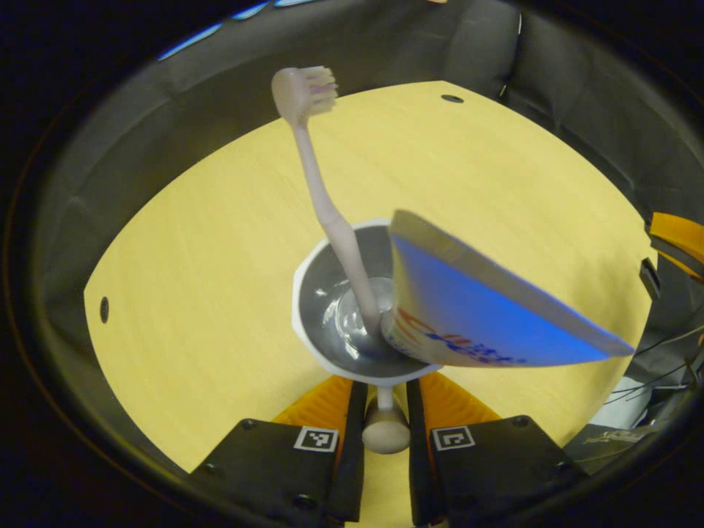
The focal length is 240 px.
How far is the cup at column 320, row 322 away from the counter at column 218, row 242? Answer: Best guess: 0.248 m.
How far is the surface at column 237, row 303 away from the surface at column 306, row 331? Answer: Best guess: 0.189 m.
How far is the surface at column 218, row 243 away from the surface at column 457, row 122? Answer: Best guess: 0.484 m.
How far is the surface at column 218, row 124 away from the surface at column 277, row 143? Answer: Best guess: 0.169 m.
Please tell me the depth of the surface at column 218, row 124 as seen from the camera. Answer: I'd say 0.347 m.
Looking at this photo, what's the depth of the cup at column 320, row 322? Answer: The depth is 0.121 m.
